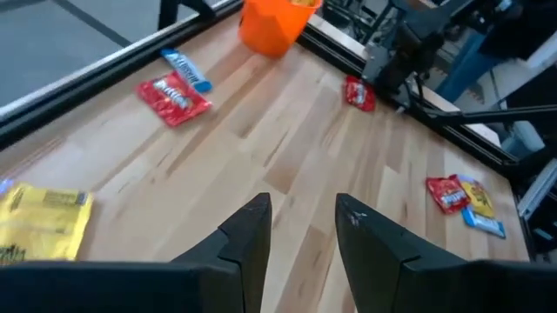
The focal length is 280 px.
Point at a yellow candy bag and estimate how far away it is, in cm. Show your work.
Position in the image: (480, 203)
Endpoints: (468, 177), (487, 217)
Size in pixels = sqrt((487 - 468)^2 + (217 - 177)^2) = 44 px
Physical size ≈ 8.2 cm
Distance from the camera = focal length * physical size / size in pixels = 280 * 8.2 / 44 = 52.2 cm
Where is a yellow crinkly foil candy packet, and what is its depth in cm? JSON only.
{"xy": [45, 214], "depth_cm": 25.0}
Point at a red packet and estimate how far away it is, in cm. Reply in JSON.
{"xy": [171, 96], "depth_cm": 38.8}
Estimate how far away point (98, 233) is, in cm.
26.9
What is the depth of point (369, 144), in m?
0.52
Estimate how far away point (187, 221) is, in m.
0.31
